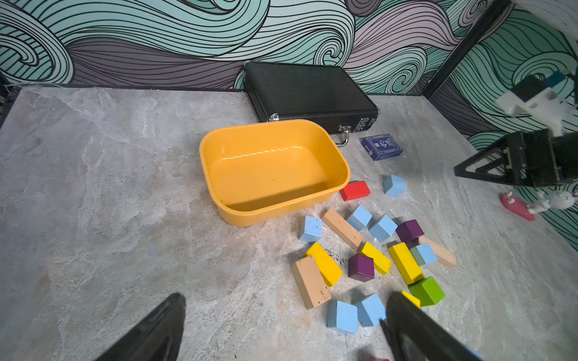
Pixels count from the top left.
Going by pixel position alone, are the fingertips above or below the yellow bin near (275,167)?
below
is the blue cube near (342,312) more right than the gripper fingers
yep
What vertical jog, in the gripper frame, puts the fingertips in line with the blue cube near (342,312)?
17.6 cm down
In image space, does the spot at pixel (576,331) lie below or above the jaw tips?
below
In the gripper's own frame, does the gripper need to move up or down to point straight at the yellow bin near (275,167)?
down
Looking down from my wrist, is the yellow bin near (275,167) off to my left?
yep
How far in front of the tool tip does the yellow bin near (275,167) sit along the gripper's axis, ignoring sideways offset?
31.7 cm
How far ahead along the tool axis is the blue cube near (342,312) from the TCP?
10.5 cm
